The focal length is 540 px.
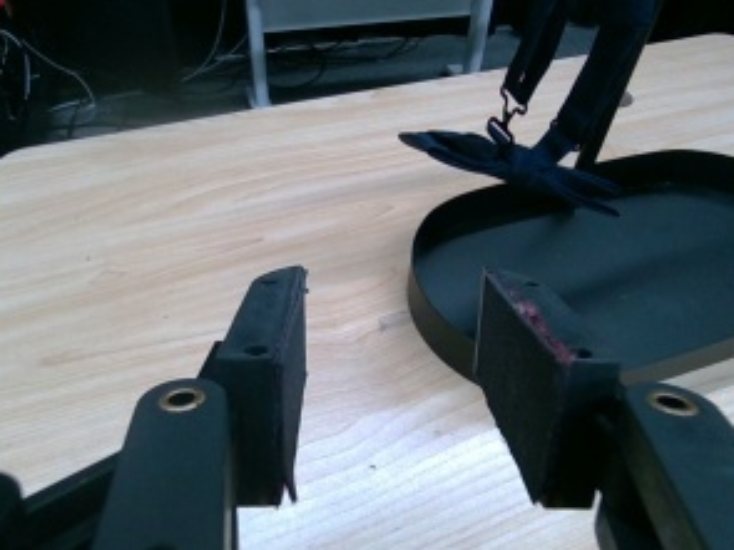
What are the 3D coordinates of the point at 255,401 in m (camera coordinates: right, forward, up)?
(-0.015, 0.073, -0.017)

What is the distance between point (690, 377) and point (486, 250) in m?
0.137

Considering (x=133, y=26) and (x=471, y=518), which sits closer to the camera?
(x=471, y=518)

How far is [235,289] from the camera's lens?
33.3cm

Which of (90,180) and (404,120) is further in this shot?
(404,120)

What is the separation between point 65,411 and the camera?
0.268 metres

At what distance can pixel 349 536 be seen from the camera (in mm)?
235

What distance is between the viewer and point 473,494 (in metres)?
0.251

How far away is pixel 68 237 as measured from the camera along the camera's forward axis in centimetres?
35.8

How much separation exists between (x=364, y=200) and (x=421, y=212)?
0.143 ft

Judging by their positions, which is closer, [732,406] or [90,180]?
[732,406]

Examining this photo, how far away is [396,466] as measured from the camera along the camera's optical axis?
0.259 m

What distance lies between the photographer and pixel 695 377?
305mm

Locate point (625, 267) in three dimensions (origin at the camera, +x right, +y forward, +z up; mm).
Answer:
(169, 361, 5)

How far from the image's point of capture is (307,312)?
324 mm

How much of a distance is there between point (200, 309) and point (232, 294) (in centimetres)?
2.2

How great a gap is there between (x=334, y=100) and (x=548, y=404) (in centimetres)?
47.0

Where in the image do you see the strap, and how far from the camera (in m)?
[511,158], 0.265 m
